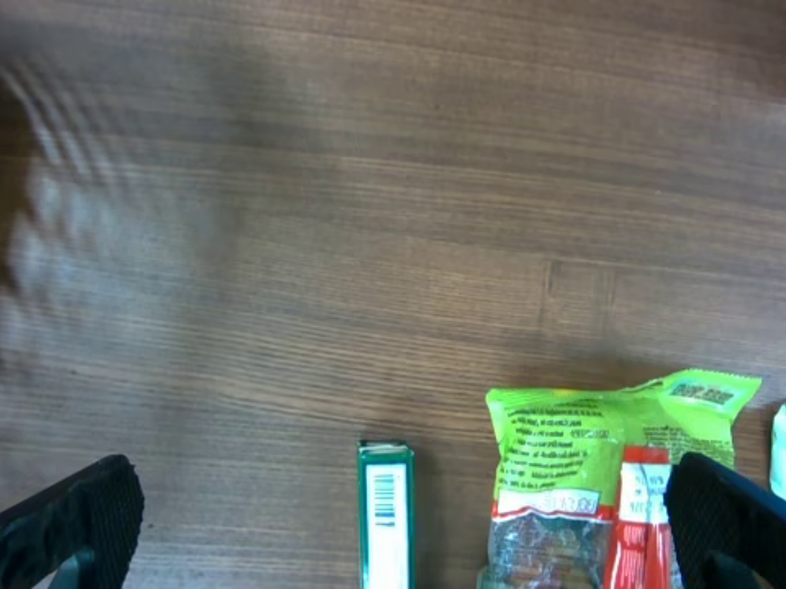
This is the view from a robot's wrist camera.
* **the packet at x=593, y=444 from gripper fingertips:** 172 millimetres.
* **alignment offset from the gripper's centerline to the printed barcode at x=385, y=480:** 9 millimetres to the left, then 101 millimetres down.
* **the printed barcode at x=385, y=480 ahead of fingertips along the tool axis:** 101 millimetres.
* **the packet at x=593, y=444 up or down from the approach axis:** Down.
